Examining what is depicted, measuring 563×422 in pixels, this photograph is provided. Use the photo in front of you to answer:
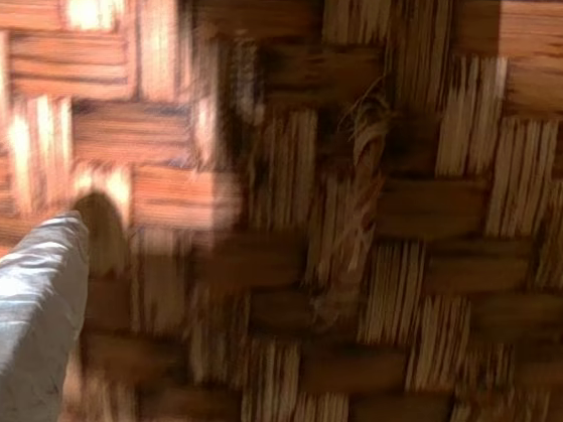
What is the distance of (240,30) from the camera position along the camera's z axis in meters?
0.133

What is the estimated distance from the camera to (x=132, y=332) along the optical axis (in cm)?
16.2

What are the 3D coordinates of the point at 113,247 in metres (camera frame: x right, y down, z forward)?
(-0.040, 0.009, 0.154)

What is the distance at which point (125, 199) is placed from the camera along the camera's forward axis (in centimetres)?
14.9

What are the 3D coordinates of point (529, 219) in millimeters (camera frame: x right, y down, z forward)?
(56, 2, 148)

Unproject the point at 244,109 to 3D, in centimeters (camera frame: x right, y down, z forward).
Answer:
(-0.8, -2.1, 13.9)

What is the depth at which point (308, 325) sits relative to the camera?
0.521 ft

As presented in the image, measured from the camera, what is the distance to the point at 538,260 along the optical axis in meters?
0.153

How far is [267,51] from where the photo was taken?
0.440ft

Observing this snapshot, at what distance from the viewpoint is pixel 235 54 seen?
5.29 inches

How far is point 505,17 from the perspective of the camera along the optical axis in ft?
0.433

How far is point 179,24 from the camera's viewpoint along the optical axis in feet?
0.435
